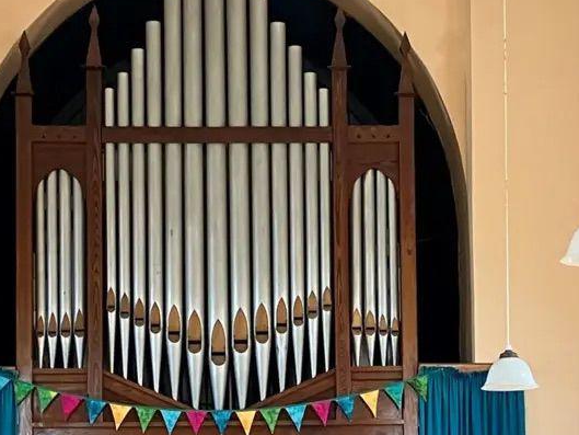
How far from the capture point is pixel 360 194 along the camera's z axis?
11.4 m

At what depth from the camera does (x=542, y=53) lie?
1164 cm

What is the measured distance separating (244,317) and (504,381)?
1950 mm

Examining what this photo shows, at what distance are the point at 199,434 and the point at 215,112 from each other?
2.04 metres

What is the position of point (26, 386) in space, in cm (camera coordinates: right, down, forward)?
(-163, 105, 1105)

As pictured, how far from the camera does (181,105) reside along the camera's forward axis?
11452mm

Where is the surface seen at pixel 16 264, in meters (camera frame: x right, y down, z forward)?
(-1.72, 0.30, 11.19)

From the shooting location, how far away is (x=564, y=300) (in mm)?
11408

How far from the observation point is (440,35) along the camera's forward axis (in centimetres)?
1181

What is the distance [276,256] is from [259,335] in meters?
0.51

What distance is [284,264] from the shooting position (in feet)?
37.0

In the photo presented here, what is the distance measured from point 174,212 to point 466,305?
206 cm

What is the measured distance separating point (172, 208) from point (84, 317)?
0.88 metres

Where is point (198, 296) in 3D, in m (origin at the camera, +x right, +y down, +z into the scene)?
(-0.57, 0.50, 11.20)

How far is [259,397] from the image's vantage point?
1127cm

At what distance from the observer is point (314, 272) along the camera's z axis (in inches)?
444

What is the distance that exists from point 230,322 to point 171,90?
1539mm

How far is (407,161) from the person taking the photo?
11.4 m
